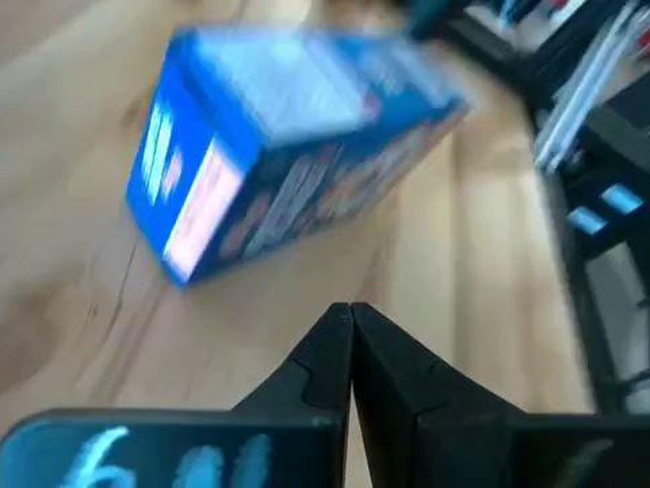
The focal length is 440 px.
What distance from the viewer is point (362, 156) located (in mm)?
154

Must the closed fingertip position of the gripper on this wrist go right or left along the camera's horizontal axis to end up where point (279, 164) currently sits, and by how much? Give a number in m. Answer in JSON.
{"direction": "left", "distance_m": 0.020}

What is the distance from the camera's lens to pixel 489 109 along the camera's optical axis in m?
0.395

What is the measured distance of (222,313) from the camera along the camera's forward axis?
15.6 cm

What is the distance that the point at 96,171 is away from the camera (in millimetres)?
162

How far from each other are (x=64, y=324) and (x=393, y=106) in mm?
124

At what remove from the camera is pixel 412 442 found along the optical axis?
0.061m

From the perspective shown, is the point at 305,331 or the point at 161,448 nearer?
the point at 161,448

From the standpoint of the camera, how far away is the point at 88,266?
14.1 cm

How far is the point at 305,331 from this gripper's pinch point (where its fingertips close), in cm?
6.4

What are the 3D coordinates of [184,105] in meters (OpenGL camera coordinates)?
(-0.038, 0.038, -0.118)

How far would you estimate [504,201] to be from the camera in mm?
313

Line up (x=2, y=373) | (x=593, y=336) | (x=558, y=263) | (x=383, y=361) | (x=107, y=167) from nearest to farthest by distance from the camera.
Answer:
1. (x=383, y=361)
2. (x=2, y=373)
3. (x=107, y=167)
4. (x=593, y=336)
5. (x=558, y=263)

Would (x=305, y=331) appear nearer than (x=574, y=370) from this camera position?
Yes

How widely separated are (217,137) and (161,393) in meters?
0.078

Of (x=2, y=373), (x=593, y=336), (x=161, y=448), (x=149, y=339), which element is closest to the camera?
(x=161, y=448)

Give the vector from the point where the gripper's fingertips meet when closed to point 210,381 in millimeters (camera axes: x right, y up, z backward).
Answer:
(-45, -25, -32)

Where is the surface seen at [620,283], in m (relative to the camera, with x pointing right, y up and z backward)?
(1.560, -0.211, -2.334)

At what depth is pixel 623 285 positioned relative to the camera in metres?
2.341

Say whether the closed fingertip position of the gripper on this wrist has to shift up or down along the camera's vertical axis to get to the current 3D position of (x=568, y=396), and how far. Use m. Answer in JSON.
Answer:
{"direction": "down", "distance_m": 0.060}

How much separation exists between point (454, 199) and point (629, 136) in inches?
14.11

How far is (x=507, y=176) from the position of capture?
0.337 meters

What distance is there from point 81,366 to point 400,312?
0.428 ft

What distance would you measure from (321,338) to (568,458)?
0.166ft

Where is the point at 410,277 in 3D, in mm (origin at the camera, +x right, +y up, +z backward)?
(42, -16, -219)

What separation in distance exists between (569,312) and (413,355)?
24.4 centimetres
